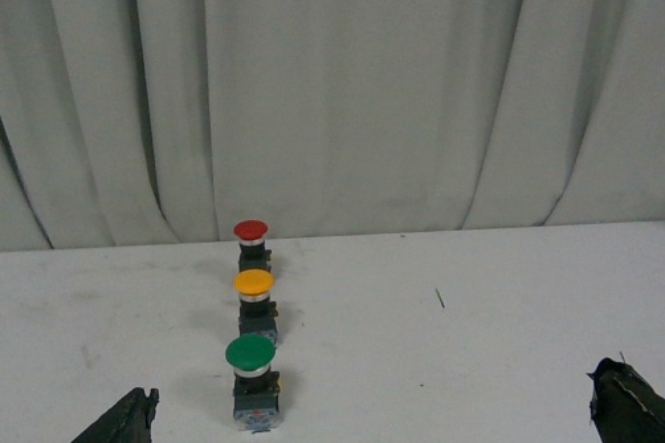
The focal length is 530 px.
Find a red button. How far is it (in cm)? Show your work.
Location: (248, 231)
Edges: (233, 230), (266, 230)
Span in the image = 266 - 233 = 33 px
True span ≈ 3.7 cm
Depth = focal length · true span / span in the image = 530 · 3.7 / 33 = 59.4 cm
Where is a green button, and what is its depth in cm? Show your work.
Location: (251, 352)
Edges: (225, 352), (274, 352)
Span in the image = 274 - 225 = 49 px
True span ≈ 3.8 cm
Depth = focal length · true span / span in the image = 530 · 3.8 / 49 = 41.1 cm
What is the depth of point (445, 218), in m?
0.713
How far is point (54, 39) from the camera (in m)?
0.566
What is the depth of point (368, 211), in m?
0.700
